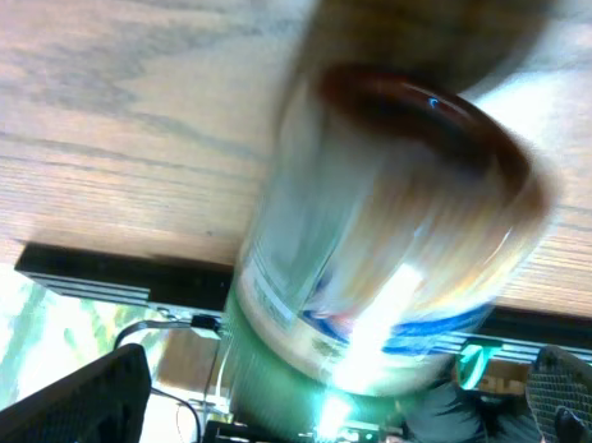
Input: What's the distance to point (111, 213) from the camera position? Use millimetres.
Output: Approximately 245 millimeters
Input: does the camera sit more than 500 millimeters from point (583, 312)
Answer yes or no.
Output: No
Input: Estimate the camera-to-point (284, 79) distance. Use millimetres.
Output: Approximately 128 millimeters
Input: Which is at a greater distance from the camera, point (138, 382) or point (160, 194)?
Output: Point (160, 194)
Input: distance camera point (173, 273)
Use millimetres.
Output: Approximately 306 millimeters
